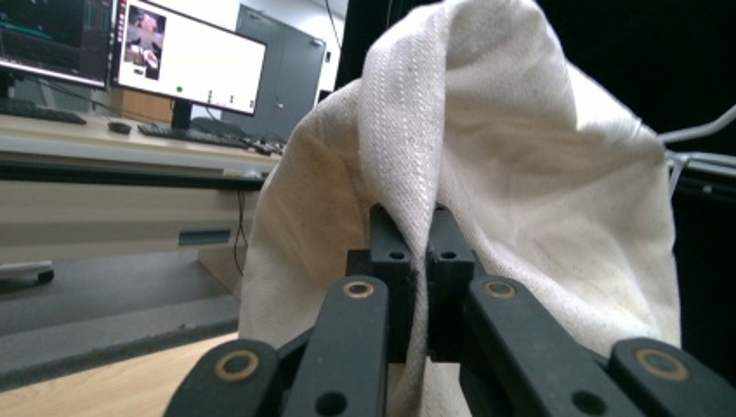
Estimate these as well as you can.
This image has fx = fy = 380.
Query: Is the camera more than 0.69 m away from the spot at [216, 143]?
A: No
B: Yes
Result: B
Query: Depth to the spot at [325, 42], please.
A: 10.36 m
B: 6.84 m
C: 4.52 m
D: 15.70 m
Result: C
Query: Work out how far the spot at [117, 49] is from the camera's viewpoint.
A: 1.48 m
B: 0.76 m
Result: A
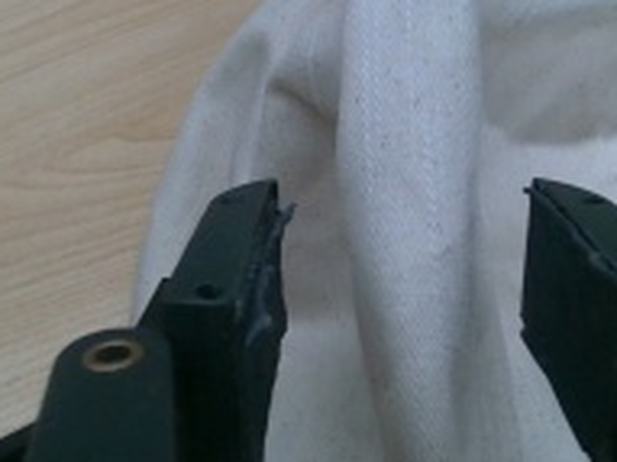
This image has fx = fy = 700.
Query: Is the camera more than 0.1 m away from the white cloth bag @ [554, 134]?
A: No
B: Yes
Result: B
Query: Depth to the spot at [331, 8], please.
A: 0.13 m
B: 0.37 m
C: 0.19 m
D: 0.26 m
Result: A
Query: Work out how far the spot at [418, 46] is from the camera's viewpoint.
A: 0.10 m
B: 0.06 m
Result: A
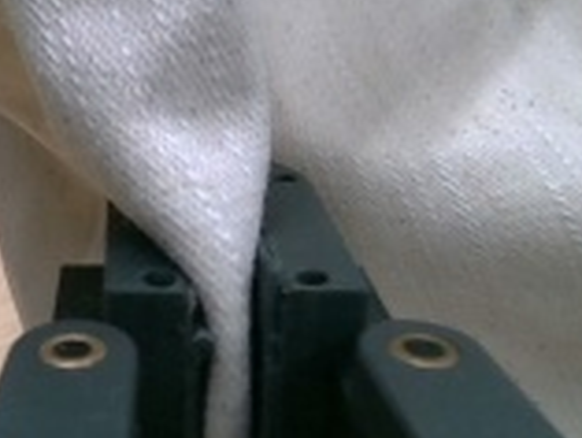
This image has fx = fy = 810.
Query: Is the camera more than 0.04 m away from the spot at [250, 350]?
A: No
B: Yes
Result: B
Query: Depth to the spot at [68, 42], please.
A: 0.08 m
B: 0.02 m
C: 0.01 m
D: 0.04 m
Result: A
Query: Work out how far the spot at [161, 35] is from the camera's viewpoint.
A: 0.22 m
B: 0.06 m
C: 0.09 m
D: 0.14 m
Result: C
